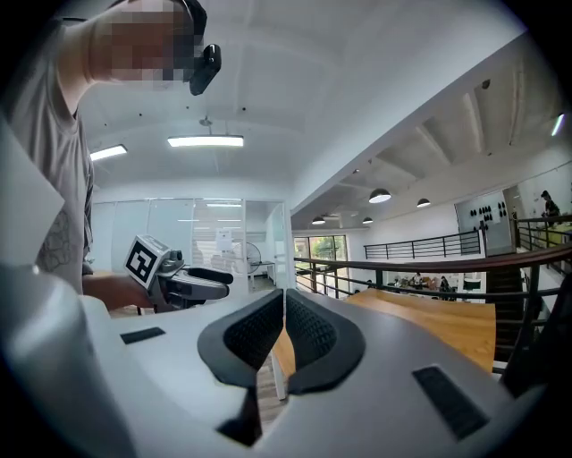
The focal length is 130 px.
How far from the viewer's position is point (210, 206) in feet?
8.515

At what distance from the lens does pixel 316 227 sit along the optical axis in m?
6.129

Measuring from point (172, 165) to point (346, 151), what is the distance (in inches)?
141.29

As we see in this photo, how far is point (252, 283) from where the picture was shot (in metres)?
4.236

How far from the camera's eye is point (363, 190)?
497.0 cm

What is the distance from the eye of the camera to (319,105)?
5.892 feet

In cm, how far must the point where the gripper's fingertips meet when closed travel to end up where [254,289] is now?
415.8

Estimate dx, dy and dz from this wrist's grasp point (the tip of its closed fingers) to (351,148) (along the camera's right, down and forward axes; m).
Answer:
(0.730, -0.915, 1.188)

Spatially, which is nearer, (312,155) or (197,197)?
(312,155)

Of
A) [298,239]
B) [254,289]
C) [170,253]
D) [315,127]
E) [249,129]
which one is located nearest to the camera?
[170,253]

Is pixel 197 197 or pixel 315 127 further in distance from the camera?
pixel 197 197

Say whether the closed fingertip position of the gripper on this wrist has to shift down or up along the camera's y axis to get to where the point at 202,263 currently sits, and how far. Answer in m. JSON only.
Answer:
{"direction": "down", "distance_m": 0.657}

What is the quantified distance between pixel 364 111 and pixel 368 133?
0.291 m

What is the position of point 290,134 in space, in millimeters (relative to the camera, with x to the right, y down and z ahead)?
(98, -1984, 2588)

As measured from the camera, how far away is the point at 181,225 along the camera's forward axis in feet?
7.690

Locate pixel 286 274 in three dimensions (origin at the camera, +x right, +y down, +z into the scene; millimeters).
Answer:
(2, 1044, 2882)

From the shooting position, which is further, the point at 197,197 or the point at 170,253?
the point at 197,197

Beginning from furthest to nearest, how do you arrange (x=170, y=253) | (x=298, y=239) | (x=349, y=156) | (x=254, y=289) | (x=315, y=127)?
(x=298, y=239), (x=254, y=289), (x=315, y=127), (x=349, y=156), (x=170, y=253)

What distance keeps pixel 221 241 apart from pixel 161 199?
167.6 centimetres

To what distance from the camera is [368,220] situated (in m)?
5.936

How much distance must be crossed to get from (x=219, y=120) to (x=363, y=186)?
5.064 meters

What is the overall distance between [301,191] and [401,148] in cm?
327.0

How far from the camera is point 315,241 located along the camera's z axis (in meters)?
6.402

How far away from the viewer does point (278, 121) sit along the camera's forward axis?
7.376 ft

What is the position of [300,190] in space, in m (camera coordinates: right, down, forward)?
(0.286, -0.729, 2.628)

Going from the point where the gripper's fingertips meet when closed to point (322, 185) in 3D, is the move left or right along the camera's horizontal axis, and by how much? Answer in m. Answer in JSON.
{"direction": "right", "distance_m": 0.540}

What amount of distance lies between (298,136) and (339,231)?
5288mm
